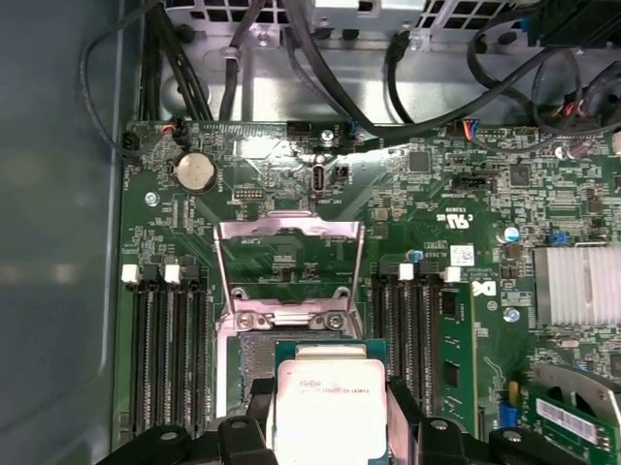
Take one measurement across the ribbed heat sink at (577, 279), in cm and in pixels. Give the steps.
Physical span ~ 4.1 cm
Edges: (577, 247), (578, 324)
Apparent span = sqrt((578 - 577)**2 + (324 - 247)**2) = 77 px
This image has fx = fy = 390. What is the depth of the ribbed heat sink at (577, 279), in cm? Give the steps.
Depth = focal length * physical span / apparent span = 390 * 4.1 / 77 = 20.8 cm
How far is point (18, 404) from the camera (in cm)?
13.2
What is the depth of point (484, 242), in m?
0.213
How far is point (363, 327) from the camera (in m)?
0.203
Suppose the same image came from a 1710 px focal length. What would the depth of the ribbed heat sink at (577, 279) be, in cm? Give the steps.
Depth = focal length * physical span / apparent span = 1710 * 4.1 / 77 = 91.1 cm
